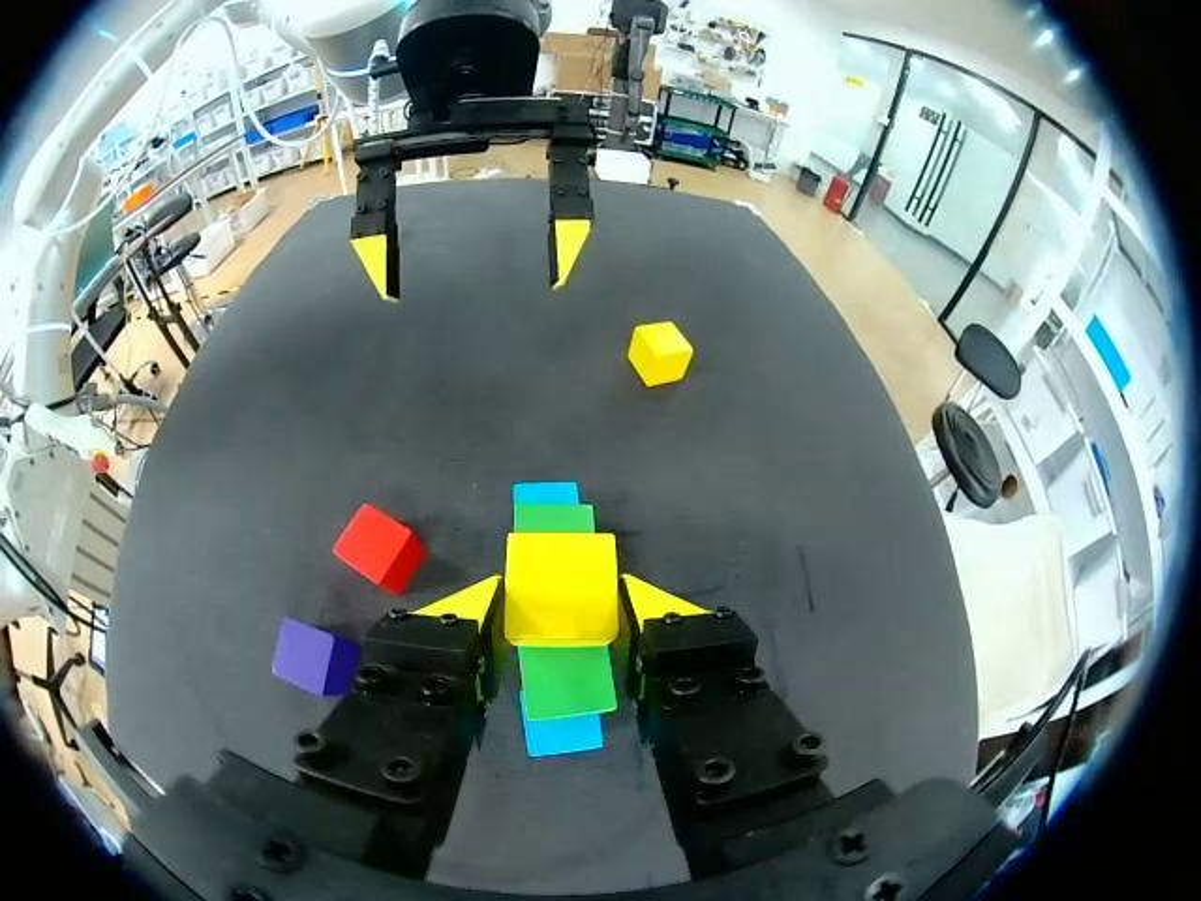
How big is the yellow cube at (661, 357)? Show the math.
True size: about 4.2 cm
Endpoints: (657, 323), (665, 384)
Size in pixels = sqrt((665 - 657)^2 + (384 - 323)^2) = 62 px
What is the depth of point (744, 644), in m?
0.068
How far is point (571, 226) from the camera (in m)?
0.181
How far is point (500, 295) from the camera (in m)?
0.309
